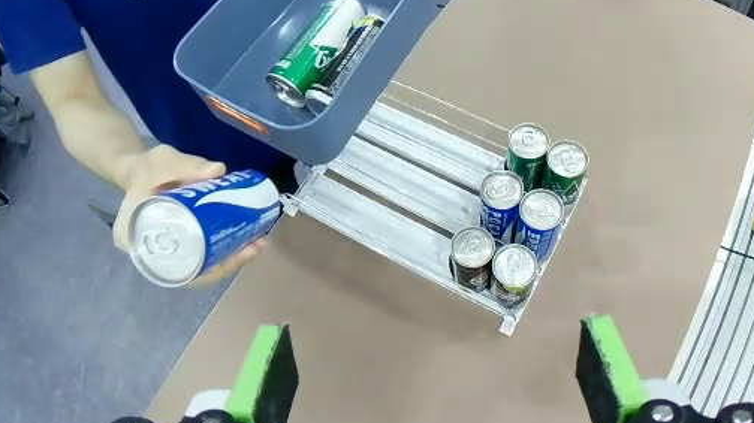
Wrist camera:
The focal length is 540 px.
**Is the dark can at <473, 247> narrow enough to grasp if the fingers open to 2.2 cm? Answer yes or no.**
No.

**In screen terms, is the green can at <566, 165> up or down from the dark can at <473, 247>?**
Up.

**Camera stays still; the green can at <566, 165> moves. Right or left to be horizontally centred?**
Left.

